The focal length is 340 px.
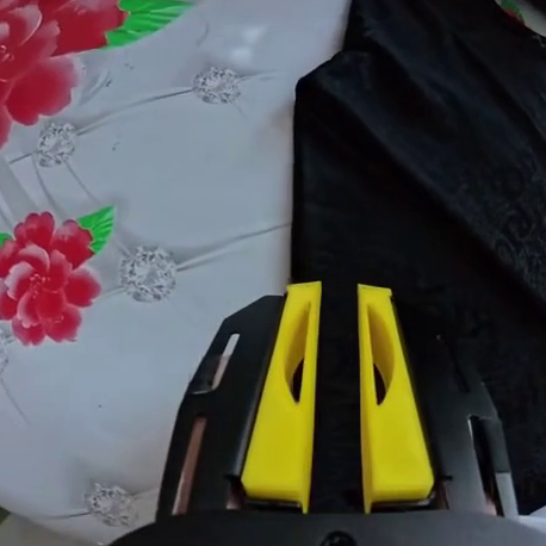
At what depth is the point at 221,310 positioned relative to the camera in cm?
22.3

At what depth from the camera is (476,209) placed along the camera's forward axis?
26.0 cm

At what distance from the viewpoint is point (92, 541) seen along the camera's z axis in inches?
7.15

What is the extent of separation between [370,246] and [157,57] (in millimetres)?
231

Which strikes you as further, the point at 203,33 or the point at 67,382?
the point at 203,33

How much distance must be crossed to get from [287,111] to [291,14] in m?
0.116

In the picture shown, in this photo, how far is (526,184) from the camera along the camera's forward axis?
27.5cm

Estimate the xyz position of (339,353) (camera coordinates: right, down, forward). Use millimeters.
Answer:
(45, 56, 226)

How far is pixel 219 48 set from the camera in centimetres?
25.0

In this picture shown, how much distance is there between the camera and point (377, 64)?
0.853 feet

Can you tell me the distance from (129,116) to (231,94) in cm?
8.0

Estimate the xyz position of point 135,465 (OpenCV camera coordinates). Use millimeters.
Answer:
(-97, 123, 194)

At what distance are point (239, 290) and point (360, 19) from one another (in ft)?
0.918

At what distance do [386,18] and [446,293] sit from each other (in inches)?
11.26

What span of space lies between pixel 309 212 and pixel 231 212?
0.055 meters

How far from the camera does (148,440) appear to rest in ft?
0.653

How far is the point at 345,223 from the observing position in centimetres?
24.2

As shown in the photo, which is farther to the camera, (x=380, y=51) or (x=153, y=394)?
(x=380, y=51)

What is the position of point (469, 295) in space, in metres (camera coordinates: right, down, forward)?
(0.163, 0.018, 0.248)

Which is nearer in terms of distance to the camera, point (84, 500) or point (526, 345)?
point (84, 500)

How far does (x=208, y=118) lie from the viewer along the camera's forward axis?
240mm
